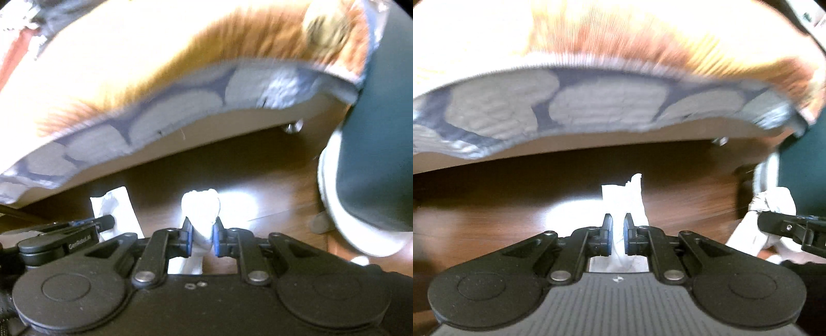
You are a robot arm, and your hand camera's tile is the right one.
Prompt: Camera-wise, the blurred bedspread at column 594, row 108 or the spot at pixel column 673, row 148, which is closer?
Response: The blurred bedspread at column 594, row 108.

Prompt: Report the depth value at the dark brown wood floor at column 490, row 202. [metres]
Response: Approximately 0.41 metres.

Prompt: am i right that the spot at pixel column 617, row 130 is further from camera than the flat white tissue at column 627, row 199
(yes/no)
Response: Yes.

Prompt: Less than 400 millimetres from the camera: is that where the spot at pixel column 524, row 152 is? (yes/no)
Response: Yes.

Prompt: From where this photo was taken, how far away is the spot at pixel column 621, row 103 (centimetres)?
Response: Approximately 21 centimetres.

